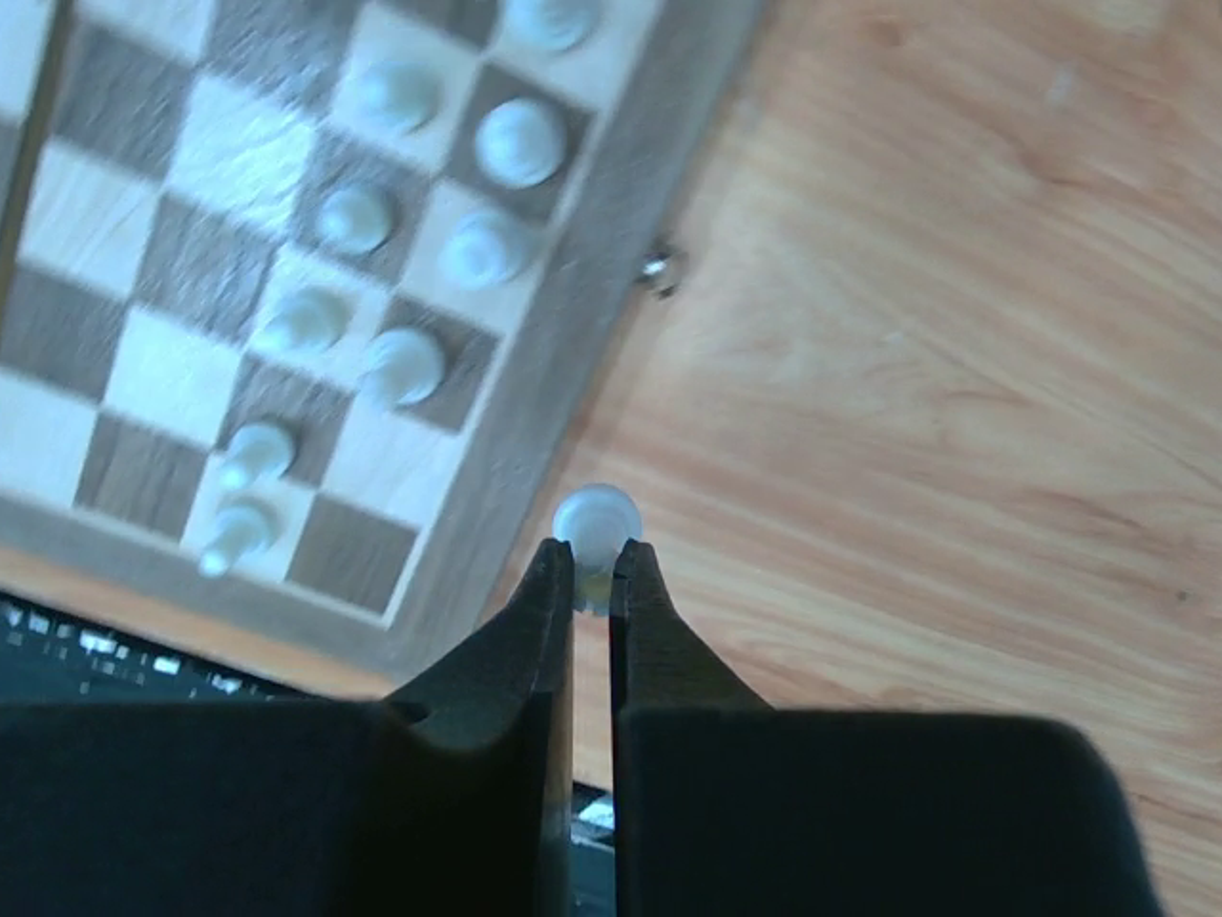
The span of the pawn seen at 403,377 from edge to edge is 1.9 cm.
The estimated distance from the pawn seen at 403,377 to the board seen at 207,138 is 7.3 cm.
